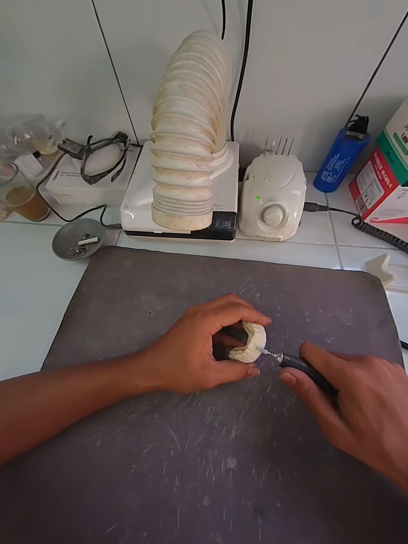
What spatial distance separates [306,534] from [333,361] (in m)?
0.178

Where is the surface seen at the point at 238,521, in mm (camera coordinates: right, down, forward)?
(36, 262, 210)

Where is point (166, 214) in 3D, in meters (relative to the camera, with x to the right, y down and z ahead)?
(-0.035, -0.054, 0.186)

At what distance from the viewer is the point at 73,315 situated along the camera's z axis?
0.314m

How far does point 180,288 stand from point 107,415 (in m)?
0.193

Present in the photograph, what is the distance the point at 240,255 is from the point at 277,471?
11.32 inches

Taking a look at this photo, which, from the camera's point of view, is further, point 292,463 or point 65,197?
point 65,197

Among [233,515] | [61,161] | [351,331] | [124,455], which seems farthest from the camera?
[61,161]

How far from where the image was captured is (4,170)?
39.6 centimetres

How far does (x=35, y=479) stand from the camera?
0.772ft

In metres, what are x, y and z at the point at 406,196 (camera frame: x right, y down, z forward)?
(0.320, -0.120, 0.317)

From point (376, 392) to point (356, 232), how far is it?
0.283m

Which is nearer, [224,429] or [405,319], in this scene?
[224,429]

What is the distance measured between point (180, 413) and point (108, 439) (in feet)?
0.303

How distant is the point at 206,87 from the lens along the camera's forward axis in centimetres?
15.8

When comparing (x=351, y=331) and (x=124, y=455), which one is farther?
(x=351, y=331)

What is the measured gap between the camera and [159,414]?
25.6 centimetres

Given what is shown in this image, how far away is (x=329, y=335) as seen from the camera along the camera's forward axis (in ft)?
0.948

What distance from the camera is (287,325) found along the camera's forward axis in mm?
298

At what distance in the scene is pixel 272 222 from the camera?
1.036 feet

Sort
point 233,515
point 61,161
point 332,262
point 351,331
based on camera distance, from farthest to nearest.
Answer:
point 61,161 > point 332,262 > point 351,331 > point 233,515

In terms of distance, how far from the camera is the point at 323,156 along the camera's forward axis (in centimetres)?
39.4

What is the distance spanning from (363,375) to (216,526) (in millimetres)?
219
